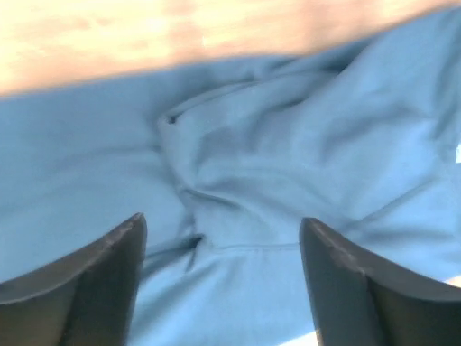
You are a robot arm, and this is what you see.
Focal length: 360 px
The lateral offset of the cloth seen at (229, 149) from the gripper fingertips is 1 mm to the right.
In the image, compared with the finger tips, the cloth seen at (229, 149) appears higher.
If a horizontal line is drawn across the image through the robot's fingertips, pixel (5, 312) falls below it.
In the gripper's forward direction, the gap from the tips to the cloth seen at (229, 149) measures 110 mm.
